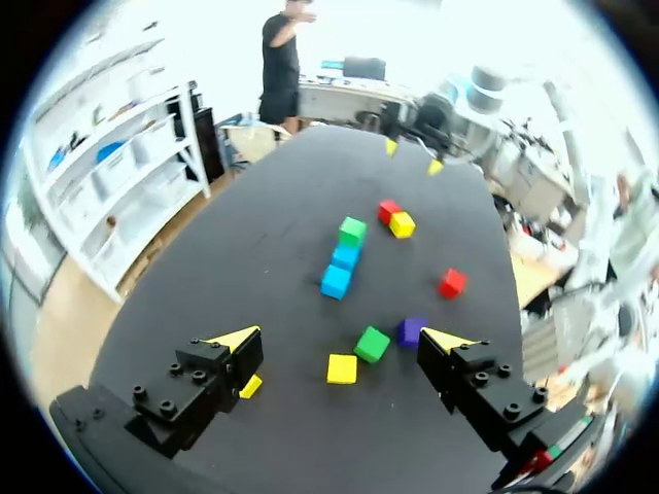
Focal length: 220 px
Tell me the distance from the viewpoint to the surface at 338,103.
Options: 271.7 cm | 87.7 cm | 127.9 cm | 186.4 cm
271.7 cm
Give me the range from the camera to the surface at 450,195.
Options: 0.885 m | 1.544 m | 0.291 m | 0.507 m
0.507 m
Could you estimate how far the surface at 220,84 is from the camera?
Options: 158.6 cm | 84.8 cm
158.6 cm
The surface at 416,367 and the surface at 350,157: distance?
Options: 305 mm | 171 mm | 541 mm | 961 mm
541 mm
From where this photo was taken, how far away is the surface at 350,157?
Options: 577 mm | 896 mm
577 mm
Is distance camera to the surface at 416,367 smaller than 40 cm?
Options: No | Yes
Yes
